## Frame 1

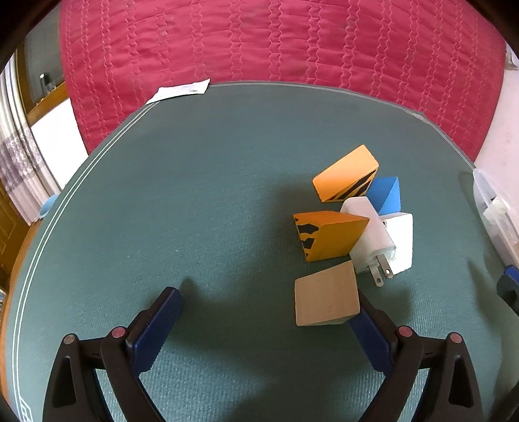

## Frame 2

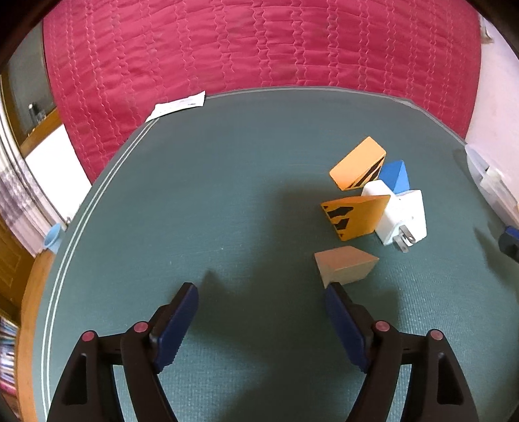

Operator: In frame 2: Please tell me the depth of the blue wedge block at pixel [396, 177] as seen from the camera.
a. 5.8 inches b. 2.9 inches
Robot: a.
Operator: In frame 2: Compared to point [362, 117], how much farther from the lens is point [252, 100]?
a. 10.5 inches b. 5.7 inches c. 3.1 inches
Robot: c.
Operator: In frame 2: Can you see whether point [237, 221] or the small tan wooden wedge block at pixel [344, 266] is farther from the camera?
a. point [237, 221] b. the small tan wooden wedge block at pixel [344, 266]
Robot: a.
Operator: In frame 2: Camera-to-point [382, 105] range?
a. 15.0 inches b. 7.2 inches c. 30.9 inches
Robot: a.
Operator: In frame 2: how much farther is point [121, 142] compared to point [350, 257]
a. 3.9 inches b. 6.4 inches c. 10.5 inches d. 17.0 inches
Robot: d.
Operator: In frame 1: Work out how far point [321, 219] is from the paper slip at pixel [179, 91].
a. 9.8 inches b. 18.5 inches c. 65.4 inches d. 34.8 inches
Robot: b.
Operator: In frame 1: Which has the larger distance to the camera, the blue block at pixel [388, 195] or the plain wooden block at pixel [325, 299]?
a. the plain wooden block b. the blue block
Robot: b.
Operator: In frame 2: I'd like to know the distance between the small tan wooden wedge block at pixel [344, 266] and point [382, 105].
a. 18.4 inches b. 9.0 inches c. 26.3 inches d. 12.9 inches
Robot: a.
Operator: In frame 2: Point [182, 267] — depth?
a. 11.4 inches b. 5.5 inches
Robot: b.
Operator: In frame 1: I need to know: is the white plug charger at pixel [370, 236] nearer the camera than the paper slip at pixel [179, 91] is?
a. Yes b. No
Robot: a.
